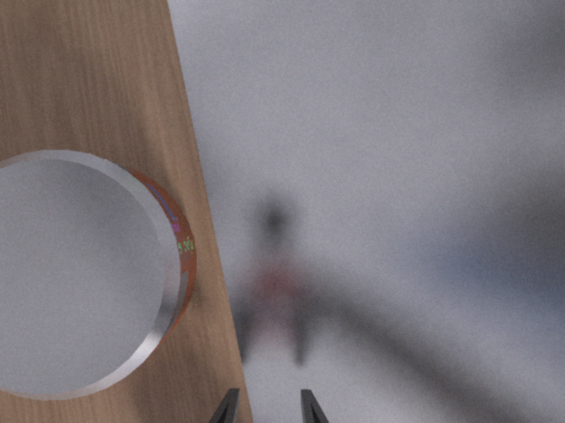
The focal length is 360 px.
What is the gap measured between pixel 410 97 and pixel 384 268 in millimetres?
76

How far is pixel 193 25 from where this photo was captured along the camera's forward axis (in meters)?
0.156

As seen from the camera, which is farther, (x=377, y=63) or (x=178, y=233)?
(x=377, y=63)

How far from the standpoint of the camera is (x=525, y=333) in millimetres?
155

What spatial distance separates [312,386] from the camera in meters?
0.153

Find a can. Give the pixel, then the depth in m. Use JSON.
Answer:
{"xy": [86, 272], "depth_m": 0.117}

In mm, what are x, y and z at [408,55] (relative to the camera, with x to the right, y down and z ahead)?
(56, -69, 157)

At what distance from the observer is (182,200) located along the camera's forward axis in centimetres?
15.3

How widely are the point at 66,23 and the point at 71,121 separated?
0.043m

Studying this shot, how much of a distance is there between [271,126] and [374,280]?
0.265ft

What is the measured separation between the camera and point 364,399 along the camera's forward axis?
0.153 m

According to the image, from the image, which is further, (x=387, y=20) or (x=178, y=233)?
(x=387, y=20)

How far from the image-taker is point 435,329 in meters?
0.155

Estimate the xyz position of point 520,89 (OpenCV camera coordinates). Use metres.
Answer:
(0.105, -0.054, 0.158)

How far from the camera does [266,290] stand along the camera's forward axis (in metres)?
0.154

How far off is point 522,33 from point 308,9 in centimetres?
9.6

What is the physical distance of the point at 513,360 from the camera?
0.155 metres
